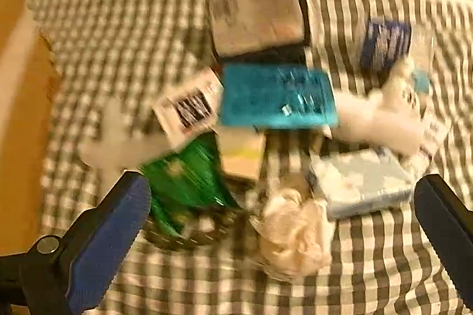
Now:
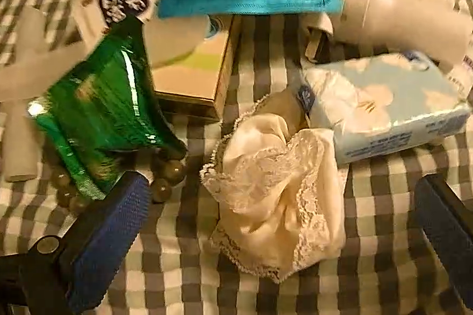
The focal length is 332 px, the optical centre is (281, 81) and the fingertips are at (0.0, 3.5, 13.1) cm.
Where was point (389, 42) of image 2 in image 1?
[369, 140]
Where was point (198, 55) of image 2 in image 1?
[247, 149]
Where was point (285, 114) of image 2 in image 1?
[299, 187]
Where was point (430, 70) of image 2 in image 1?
[392, 162]
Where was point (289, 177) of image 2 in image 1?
[301, 225]
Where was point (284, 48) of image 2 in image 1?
[299, 142]
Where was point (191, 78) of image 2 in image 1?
[243, 164]
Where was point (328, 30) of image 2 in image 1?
[328, 136]
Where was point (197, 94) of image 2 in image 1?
[246, 174]
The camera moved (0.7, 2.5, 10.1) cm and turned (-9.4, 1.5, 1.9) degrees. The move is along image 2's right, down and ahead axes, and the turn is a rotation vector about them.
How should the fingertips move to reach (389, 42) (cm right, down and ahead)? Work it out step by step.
In image 1: (369, 140)
Lens distortion: too large to triangulate
Estimated depth ≈ 17.4 cm
Right of the camera ≈ 5.9 cm
Down from the camera ≈ -2.2 cm
From the fingertips = (right, down, depth) - fingertips = (5.9, -2.2, 17.4) - (0.0, 3.5, 13.1) = (5.9, -5.7, 4.3) cm
Between the fingers? no
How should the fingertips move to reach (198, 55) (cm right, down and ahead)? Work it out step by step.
In image 1: (247, 149)
Lens distortion: small
With the camera's turn undone = (247, 149) rotated by (9.4, -1.5, -1.9) degrees = (240, 95)
Disparity in x = 240 - 198 = 42 px
Pixels from centre = 240 - 281 = -41 px
Depth = (focal length * move right - pixels from centre * move ahead) / disparity = (332 * 0.7 - (-41) * 10.1) / 42 = (232.4 - (-414.1)) / 42 = 646.5 / 42 = 15.4 cm
Right of the camera ≈ -4.0 cm
Down from the camera ≈ -1.3 cm
From the fingertips = (right, down, depth) - fingertips = (-4.0, -1.3, 15.4) - (0.0, 3.5, 13.1) = (-4.0, -4.8, 2.3) cm
Between the fingers? no
